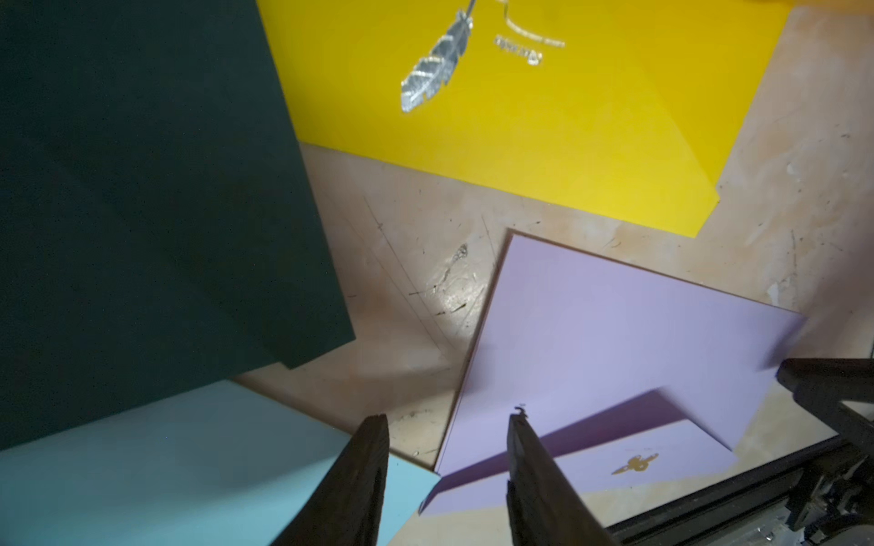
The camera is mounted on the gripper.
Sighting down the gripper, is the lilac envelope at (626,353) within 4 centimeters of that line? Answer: no
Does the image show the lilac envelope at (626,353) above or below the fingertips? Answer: above
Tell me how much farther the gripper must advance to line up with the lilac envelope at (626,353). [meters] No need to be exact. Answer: 0.04 meters
